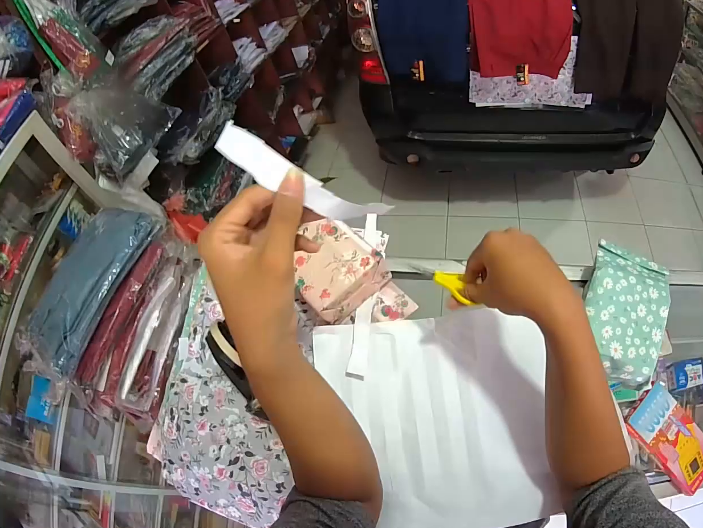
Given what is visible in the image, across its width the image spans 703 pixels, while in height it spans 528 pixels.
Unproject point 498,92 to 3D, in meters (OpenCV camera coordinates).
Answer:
(0.542, -0.660, 1.133)

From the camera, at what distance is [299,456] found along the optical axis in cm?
30.8

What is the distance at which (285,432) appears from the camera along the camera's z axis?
0.295 metres

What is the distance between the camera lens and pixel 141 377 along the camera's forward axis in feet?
1.717

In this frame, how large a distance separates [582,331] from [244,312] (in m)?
0.282

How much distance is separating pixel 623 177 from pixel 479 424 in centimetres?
204.0

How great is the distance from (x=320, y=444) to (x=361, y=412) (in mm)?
169

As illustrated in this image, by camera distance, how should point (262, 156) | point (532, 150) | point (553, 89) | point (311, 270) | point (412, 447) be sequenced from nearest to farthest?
point (262, 156), point (412, 447), point (311, 270), point (553, 89), point (532, 150)

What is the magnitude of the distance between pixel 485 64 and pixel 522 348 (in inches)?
39.86

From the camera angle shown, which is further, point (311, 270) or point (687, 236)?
point (687, 236)

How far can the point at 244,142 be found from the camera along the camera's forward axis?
0.254 meters

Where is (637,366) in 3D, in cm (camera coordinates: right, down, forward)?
(35.2, 13.3, 31.6)

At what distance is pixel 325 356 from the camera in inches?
19.06

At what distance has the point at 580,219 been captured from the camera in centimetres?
159.1

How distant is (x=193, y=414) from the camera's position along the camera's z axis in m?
0.500

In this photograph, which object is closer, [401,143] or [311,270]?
[311,270]

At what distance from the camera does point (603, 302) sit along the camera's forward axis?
0.372m

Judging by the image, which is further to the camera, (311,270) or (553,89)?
(553,89)

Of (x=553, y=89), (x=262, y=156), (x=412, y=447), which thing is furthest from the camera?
(x=553, y=89)

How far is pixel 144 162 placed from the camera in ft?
3.006

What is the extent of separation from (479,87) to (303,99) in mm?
1208

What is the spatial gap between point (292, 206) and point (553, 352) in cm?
25.7

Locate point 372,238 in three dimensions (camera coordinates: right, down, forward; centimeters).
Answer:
(3.5, -4.4, 59.8)
